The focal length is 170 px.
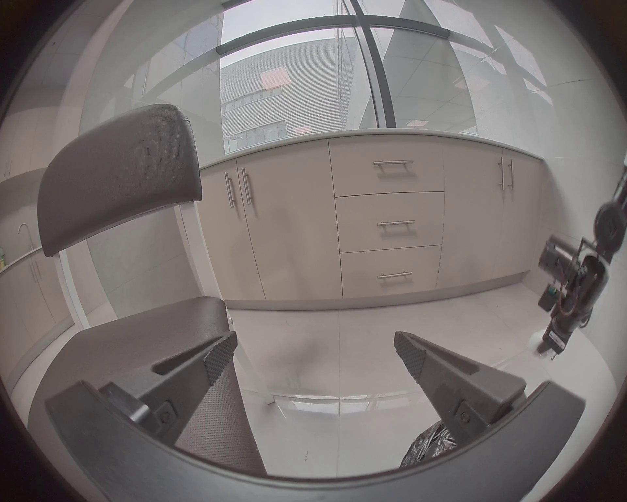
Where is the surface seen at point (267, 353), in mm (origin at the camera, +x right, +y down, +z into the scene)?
(-190, 418, 628)

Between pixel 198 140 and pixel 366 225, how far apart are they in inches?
45.21

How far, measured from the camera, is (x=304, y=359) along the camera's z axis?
0.588 meters

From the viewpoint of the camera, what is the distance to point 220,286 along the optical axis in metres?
0.825

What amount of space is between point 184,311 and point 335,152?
0.632 meters

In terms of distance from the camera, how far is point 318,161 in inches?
22.71

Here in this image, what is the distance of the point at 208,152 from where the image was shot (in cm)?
93.9

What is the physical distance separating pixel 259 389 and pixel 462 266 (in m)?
0.945

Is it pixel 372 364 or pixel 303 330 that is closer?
pixel 372 364

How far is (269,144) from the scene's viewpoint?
1.880 feet

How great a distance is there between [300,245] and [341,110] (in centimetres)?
111.4

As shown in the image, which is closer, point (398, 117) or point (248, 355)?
point (248, 355)

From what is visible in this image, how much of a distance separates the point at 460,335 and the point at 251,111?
6.320 feet

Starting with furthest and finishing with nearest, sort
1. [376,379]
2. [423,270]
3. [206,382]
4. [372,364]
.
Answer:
[423,270] → [372,364] → [376,379] → [206,382]

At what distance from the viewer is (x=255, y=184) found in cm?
63.0

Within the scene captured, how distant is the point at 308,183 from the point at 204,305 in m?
0.531

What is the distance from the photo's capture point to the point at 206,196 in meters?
0.667

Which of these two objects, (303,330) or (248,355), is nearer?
(248,355)

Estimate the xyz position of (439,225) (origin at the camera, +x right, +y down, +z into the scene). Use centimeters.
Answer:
(52.0, -11.0, 59.5)

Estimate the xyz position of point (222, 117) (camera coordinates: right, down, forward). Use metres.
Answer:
(-0.743, -1.096, 1.045)

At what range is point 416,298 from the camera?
0.771 metres

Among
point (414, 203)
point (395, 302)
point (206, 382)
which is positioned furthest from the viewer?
point (395, 302)

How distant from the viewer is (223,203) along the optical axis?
66.9cm
